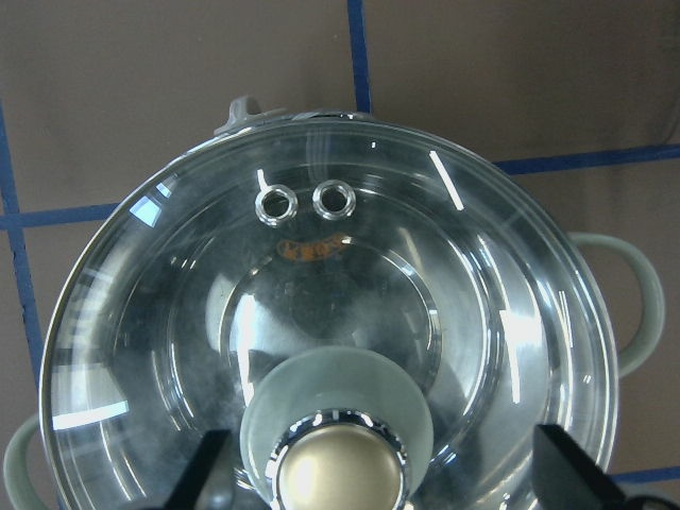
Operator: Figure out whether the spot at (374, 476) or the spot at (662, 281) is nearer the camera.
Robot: The spot at (374, 476)
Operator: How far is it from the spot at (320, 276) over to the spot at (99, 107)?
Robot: 19.5 cm
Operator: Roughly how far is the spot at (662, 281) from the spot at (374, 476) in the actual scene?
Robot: 29.7 cm
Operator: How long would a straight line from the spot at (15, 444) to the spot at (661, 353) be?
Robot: 40.0 cm
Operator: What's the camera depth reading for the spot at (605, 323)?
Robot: 20.3 cm
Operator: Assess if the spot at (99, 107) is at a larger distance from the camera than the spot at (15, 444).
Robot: Yep
